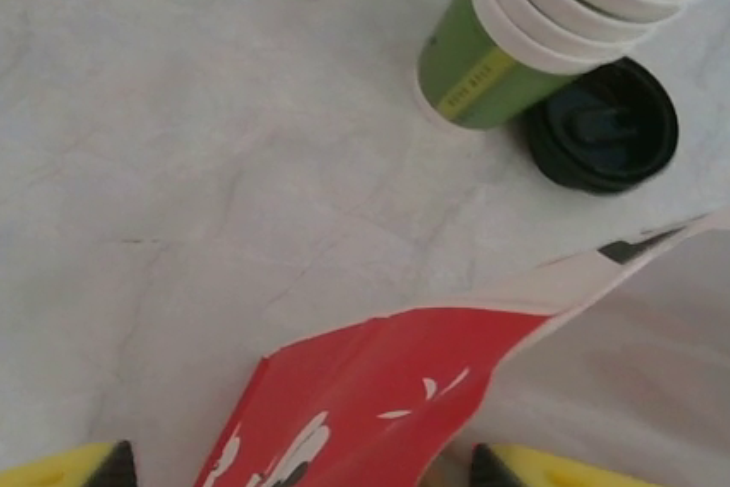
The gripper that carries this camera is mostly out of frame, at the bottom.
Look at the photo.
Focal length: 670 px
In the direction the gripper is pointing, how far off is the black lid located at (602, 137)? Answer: 31.7cm
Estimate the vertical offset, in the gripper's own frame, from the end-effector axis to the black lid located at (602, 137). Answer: Down: 5.7cm
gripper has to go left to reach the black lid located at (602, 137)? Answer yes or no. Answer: No
